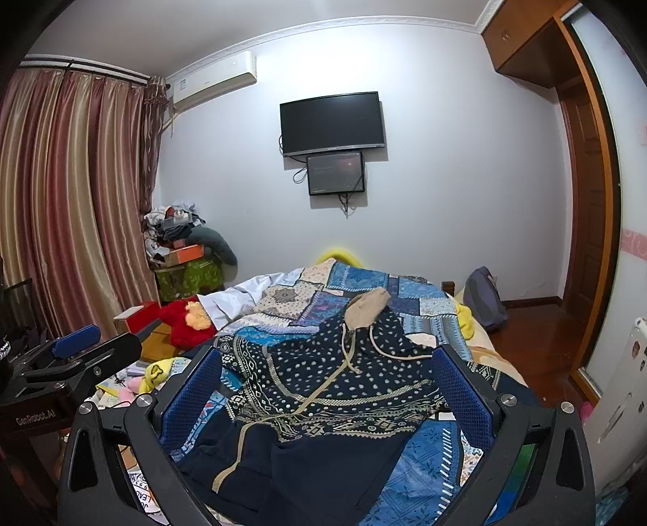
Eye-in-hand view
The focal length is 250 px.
Pixel [480, 152] has a depth from the camera of 5 ft.
Pixel [130, 292] has a depth from the camera of 5 ft.
Pixel [241, 95] has a depth from the camera of 5 ft.
Pixel [320, 445] has a depth from the camera of 1 ft.
